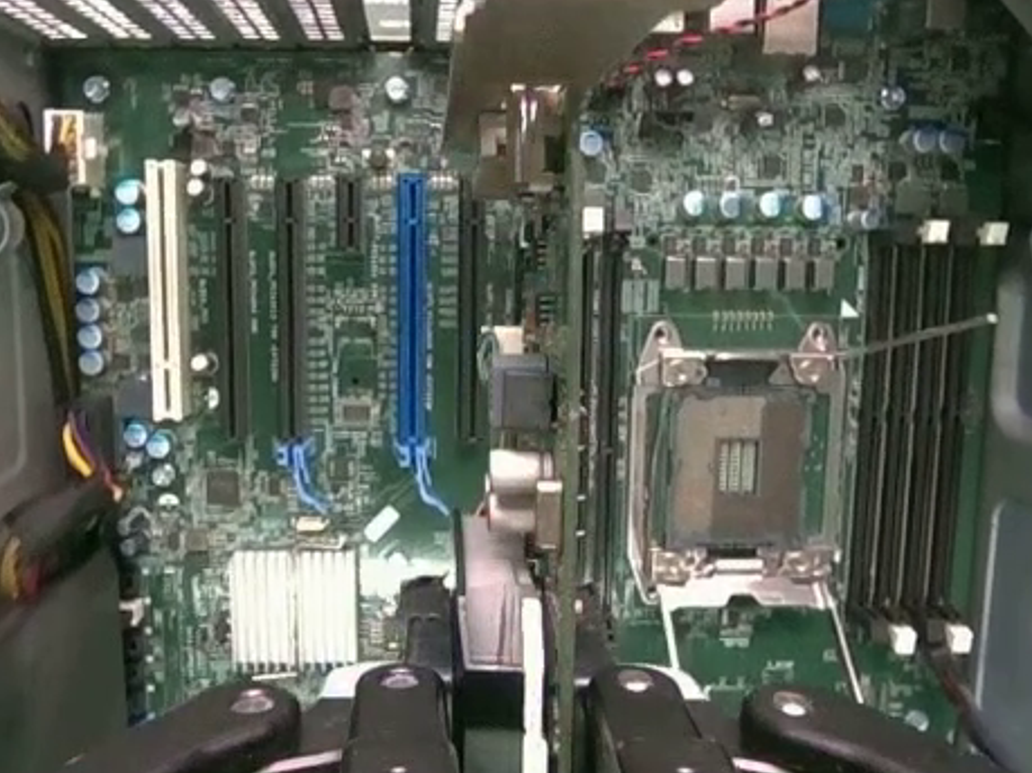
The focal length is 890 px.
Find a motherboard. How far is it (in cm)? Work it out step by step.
Position in the image: (347, 338)
Edges: (78, 340), (986, 360)
Apparent size = √((986 − 78)² + (360 − 340)²) = 908 px
Real size ≈ 31.8 cm
Distance = focal length × real size / apparent size = 890 × 31.8 / 908 = 31.2 cm
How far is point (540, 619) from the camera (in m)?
0.12
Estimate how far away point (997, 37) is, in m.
0.30
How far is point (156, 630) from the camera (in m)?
0.32
